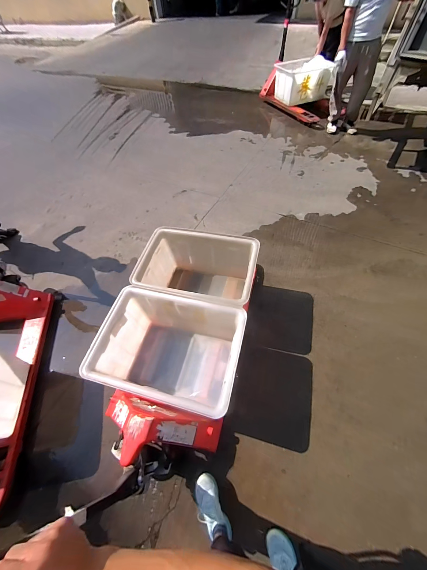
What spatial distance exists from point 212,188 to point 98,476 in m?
2.575

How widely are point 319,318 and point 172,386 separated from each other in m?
1.125

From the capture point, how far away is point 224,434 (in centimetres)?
132.3

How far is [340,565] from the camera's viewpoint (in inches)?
41.51

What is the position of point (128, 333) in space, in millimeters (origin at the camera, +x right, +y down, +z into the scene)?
(-513, 294, 1414)

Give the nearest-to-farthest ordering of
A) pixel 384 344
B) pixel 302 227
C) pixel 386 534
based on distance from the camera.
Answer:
pixel 386 534, pixel 384 344, pixel 302 227

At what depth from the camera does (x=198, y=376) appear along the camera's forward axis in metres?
1.438

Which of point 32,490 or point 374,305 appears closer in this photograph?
point 32,490

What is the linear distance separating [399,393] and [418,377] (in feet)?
0.642

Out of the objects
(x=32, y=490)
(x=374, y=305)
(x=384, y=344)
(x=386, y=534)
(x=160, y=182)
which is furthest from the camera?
(x=160, y=182)

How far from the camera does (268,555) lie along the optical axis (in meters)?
1.070

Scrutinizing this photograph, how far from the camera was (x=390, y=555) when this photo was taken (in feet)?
3.572

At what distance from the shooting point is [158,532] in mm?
1143

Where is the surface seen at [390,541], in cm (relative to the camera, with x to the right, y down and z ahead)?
(84.4, 122.3, 111.1)

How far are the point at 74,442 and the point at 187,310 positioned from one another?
1064 mm

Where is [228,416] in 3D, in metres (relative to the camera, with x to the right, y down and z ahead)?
(0.089, 0.770, 1.369)

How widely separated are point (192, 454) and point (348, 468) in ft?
2.751

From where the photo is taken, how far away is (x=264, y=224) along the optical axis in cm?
223.6

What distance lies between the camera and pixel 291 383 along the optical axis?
1.492 meters

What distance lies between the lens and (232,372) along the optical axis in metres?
1.069

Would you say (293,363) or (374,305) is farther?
(374,305)

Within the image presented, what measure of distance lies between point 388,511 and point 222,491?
0.831 meters

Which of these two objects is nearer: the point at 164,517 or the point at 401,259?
the point at 164,517
